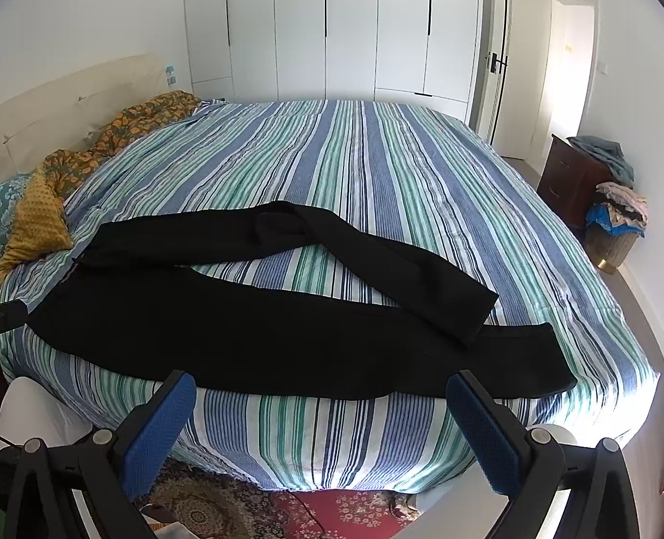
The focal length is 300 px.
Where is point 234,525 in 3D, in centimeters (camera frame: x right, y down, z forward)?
(-23.4, 62.8, 49.3)

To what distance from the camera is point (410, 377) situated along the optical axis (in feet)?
1.00

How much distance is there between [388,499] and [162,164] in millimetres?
1234

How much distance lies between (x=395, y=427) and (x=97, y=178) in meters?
1.09

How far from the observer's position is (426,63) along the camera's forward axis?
1.85m

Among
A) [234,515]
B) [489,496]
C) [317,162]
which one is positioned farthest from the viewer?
[317,162]

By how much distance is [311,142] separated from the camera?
982 mm

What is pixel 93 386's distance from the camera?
1.008 feet

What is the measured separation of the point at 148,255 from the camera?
48.0 centimetres

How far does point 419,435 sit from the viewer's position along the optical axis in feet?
0.94

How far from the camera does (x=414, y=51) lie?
1.80 m

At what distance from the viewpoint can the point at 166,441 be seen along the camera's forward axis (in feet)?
0.25

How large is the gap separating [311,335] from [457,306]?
22.0 centimetres

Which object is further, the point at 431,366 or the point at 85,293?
the point at 85,293

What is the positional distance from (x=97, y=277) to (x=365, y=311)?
51.5 cm

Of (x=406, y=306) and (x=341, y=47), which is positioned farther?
(x=341, y=47)

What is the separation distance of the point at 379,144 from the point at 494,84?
2.06m

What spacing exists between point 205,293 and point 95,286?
0.26 m

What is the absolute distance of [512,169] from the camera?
0.93m

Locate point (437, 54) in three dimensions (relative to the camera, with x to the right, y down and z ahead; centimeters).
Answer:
(85.0, -172.1, 177.7)

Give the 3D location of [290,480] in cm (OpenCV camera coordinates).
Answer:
(-6.4, 33.6, 38.1)

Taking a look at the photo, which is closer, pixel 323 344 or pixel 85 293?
pixel 323 344

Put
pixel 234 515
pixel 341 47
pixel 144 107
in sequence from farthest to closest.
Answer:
pixel 341 47, pixel 144 107, pixel 234 515
